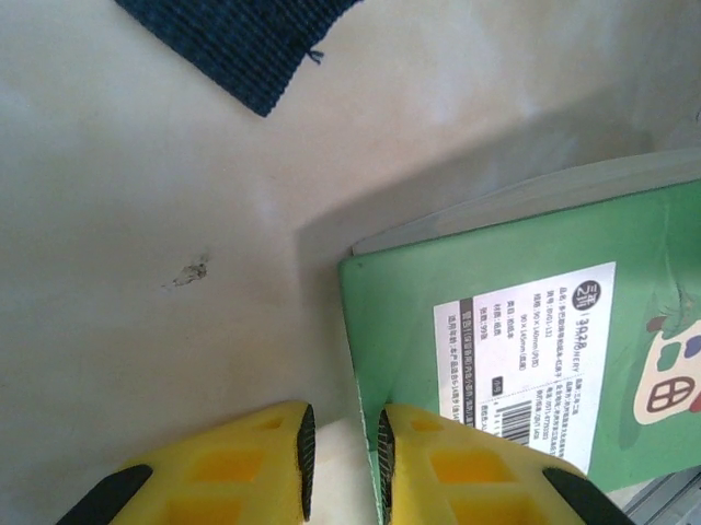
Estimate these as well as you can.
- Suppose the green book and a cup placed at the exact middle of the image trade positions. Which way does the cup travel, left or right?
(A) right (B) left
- (A)
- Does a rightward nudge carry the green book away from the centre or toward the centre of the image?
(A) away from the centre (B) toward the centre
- (A)
